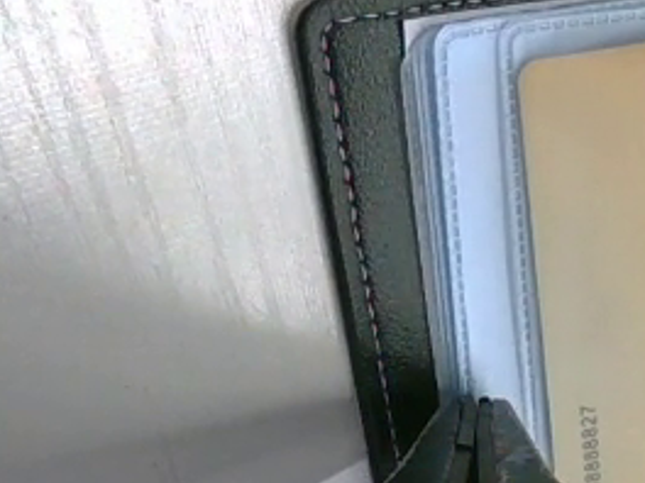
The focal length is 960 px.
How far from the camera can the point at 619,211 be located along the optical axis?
13.4cm

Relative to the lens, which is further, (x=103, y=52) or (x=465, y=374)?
(x=465, y=374)

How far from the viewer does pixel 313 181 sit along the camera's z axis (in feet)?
0.423

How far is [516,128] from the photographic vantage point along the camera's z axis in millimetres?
130

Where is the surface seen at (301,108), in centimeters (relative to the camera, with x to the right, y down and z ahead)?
(-0.2, -1.7, 12.7)

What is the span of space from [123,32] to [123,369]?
0.129 ft

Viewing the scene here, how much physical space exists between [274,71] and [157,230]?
2.5 cm

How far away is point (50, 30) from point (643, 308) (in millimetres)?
88

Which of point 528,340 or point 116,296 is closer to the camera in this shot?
point 116,296

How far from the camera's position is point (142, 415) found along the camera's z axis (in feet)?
0.401

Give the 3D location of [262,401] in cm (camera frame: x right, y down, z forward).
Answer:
(-0.8, 2.1, 13.0)

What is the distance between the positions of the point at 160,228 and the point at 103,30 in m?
0.023

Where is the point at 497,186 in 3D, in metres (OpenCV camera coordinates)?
(0.024, -0.008, 0.131)

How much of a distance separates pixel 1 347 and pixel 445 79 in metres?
0.063

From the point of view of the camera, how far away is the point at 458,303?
134mm

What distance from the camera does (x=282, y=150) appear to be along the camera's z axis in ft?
0.414

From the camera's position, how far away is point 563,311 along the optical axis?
138 millimetres

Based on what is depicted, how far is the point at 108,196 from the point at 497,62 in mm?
52

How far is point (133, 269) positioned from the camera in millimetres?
119

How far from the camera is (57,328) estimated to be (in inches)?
4.54
